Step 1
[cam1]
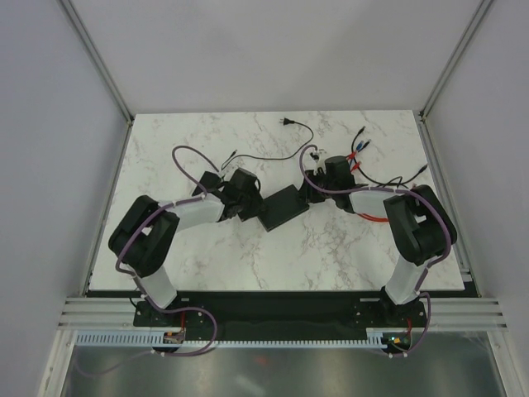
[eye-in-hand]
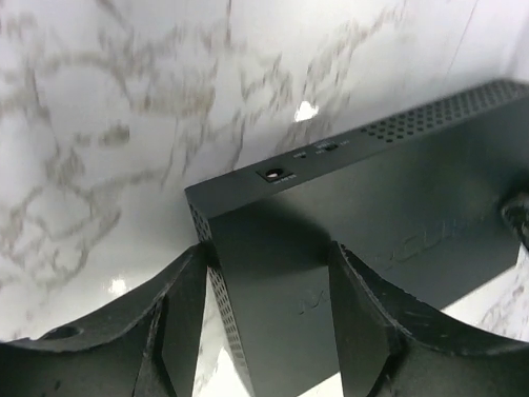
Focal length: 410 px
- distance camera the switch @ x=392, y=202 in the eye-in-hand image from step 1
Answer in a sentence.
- The camera is 16cm from the switch @ x=392, y=202 in the eye-in-hand image from step 1.
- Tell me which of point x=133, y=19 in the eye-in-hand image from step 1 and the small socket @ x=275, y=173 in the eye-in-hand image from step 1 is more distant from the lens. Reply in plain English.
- The small socket @ x=275, y=173 in the eye-in-hand image from step 1, I'd say.
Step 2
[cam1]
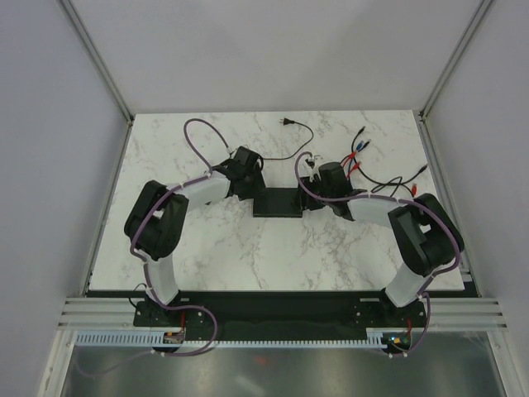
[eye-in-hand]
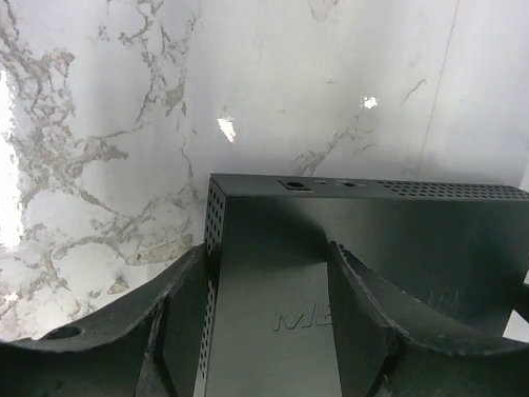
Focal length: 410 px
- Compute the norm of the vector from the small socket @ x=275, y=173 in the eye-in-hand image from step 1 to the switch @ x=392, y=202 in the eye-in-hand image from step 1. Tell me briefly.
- About 5cm.
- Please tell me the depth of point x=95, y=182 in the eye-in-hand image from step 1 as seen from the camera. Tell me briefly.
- 13cm from the camera.
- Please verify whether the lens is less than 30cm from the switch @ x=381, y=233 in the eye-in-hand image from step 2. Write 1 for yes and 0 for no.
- 1
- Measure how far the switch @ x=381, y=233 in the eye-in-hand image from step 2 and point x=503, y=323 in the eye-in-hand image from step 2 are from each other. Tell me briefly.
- Roughly 10cm in a straight line.
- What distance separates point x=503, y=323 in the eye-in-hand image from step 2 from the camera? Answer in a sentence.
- The depth is 21cm.
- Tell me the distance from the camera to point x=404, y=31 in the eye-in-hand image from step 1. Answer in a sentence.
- The depth is 16cm.
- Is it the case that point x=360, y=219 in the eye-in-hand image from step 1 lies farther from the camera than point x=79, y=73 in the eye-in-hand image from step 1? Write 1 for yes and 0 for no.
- 1
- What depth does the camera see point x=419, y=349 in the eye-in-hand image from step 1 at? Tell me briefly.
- Looks like 6cm.
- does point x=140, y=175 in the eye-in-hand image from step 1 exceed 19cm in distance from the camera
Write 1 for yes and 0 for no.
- 0
